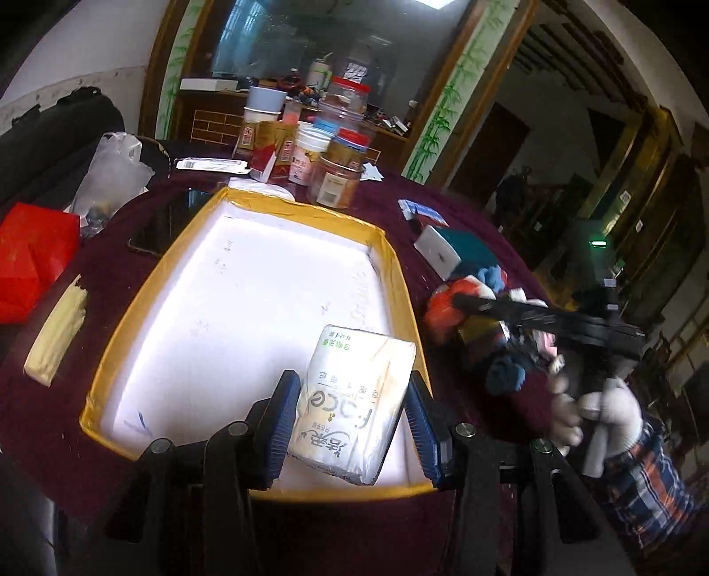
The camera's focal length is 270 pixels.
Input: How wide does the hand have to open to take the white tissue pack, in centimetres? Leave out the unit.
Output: 4.2
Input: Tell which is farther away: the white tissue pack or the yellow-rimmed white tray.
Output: yellow-rimmed white tray
